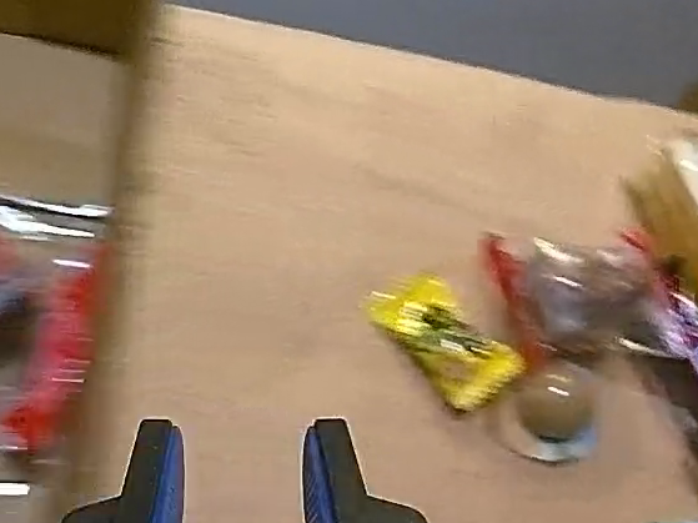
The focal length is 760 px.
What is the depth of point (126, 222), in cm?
23.8
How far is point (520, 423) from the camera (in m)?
0.234
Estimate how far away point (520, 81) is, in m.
0.337
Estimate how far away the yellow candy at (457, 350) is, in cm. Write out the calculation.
Actual size ≈ 4.8 cm
Edges: (399, 287), (497, 394)
Size in pixels = √((497 − 399)² + (394 − 287)²) = 145 px
Distance = focal length × actual size ÷ size in pixels = 760 × 4.8 ÷ 145 = 25.2 cm
